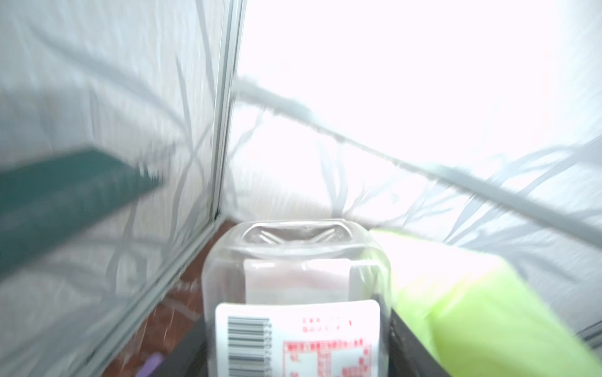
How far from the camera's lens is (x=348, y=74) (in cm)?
47.1

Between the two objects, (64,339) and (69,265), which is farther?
(64,339)

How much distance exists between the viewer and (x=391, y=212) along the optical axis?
1.992 ft

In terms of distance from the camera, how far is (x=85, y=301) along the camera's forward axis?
0.36m

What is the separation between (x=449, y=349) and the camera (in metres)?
0.42

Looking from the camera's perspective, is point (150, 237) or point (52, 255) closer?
point (52, 255)

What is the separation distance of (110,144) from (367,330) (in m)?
0.40

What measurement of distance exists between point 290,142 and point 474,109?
1.376ft

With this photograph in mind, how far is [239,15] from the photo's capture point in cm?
44.8

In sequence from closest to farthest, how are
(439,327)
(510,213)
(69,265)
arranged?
(69,265) → (439,327) → (510,213)

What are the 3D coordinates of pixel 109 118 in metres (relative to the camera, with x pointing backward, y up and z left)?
(-0.291, 0.090, 0.265)

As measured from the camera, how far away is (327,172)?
0.59 meters

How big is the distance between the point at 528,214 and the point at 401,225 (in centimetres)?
28.8

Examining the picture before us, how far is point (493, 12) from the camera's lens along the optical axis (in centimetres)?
37.7

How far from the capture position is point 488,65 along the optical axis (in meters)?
0.41

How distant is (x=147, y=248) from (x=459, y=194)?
2.497ft

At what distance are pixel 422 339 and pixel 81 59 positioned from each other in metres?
0.69

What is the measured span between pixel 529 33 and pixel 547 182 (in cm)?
30.8

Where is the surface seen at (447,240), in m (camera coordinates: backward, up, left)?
(-0.609, -0.138, -0.420)

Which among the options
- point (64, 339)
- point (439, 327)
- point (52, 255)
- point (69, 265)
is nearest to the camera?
point (52, 255)

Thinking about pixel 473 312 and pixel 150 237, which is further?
pixel 150 237

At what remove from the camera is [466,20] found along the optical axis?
1.278 ft

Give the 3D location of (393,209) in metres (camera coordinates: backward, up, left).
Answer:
(-0.602, -0.057, -0.263)
